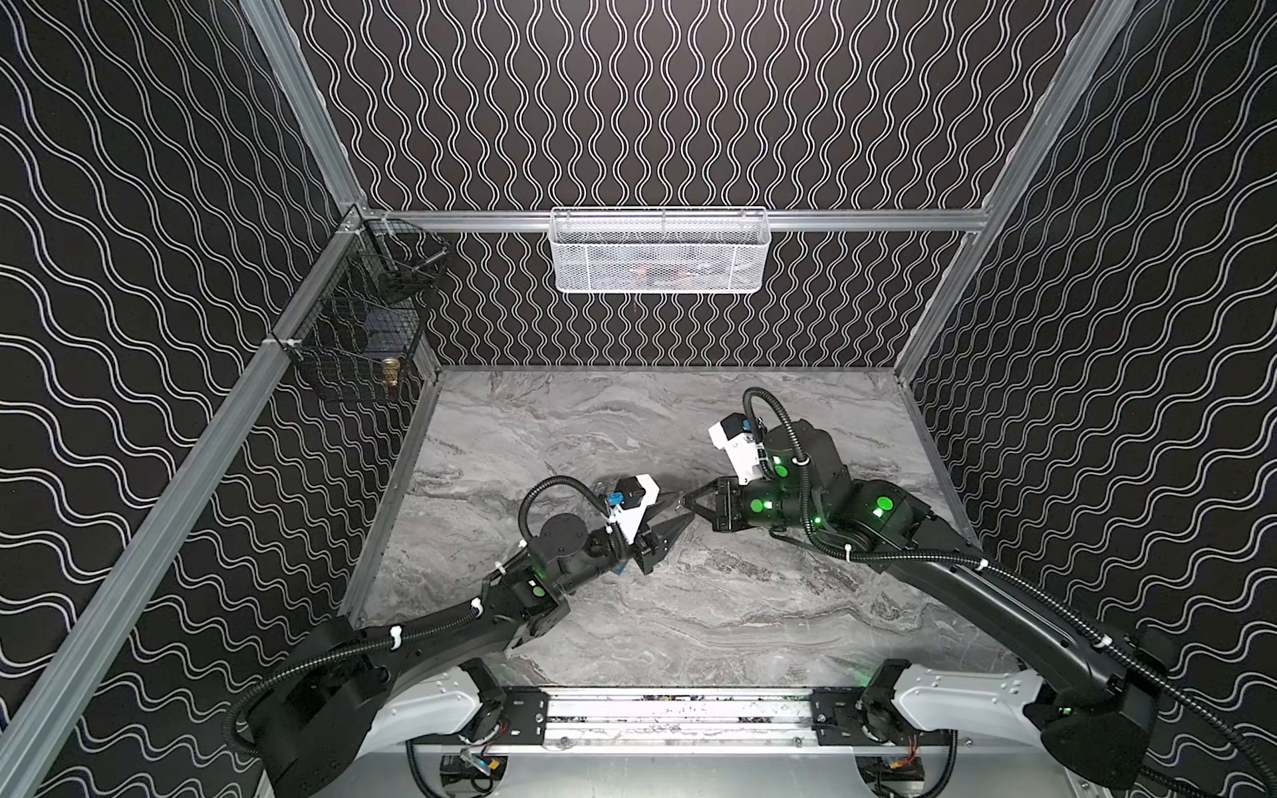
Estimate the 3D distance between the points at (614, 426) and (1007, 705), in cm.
80.2
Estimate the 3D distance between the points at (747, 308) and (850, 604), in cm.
64.9
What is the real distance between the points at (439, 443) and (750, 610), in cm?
72.3
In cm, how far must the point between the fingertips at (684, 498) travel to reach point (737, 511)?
10.4
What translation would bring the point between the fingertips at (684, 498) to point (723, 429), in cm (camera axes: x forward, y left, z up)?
-4.8, -4.7, 9.7
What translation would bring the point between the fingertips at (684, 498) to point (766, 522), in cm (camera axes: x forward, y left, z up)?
-10.2, -8.9, -1.3
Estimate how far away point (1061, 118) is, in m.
0.792
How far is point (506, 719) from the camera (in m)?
0.753
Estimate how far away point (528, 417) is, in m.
1.132
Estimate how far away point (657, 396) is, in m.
1.169
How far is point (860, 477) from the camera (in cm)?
103.1
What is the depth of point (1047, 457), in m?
0.804
